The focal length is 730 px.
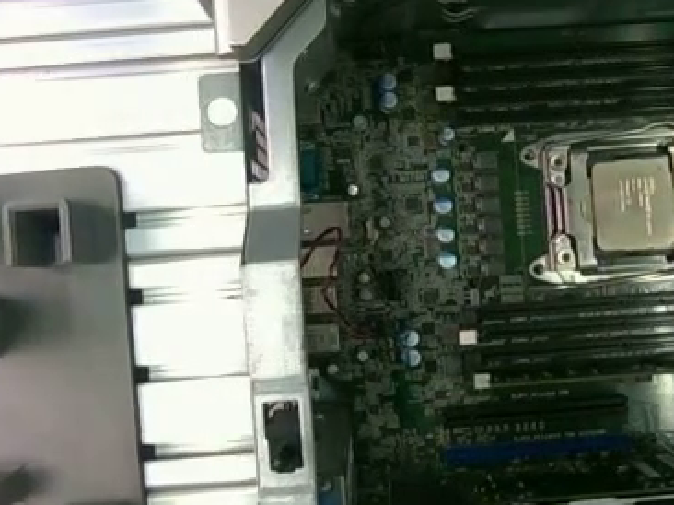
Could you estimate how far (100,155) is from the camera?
0.38 meters

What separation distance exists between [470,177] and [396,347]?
0.09 m

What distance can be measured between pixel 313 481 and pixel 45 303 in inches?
8.81

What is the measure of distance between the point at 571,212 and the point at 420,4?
12.2 centimetres

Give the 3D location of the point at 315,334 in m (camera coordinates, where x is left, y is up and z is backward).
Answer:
(0.009, -0.038, -0.341)

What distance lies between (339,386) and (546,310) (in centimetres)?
10.7

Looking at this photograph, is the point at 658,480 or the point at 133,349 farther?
the point at 133,349

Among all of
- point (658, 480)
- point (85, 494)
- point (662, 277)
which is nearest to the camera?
point (658, 480)

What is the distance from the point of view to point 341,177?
0.36m

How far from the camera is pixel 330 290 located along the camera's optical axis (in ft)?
1.12

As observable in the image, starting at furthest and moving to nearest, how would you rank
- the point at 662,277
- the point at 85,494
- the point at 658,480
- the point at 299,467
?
the point at 85,494, the point at 662,277, the point at 658,480, the point at 299,467

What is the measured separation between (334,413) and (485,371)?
0.241ft

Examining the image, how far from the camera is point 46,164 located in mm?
385

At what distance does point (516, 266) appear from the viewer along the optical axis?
353mm

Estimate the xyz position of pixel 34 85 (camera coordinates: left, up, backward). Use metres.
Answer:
(0.157, 0.087, -0.386)

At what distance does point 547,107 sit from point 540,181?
3.7 cm

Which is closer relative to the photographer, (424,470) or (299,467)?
(299,467)

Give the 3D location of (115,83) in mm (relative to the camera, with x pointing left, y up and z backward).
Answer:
(114, 87, -383)

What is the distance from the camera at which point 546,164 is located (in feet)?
1.15

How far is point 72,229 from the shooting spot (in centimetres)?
34.3

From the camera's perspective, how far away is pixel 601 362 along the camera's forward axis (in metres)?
0.35

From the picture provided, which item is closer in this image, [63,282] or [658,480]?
[658,480]

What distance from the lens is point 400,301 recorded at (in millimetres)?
355
